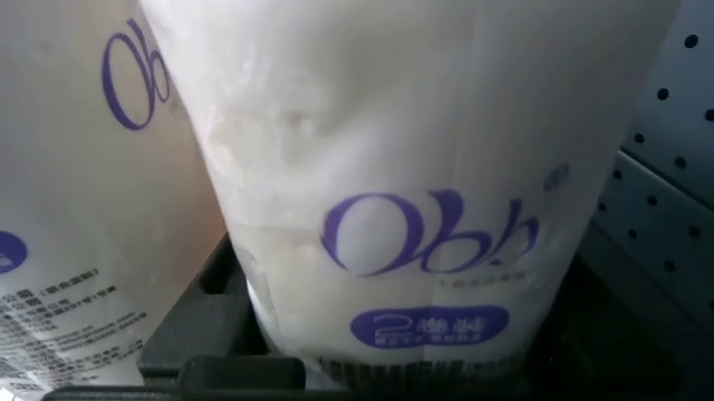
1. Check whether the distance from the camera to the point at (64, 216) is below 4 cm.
no
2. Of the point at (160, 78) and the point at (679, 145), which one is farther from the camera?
Looks like the point at (679, 145).
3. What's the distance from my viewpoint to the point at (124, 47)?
About 8.6 cm from the camera.
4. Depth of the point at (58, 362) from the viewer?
It's 9.5 cm away.
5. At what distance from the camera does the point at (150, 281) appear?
10.0 cm or so.
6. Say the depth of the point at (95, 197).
I'd say 8.2 cm.
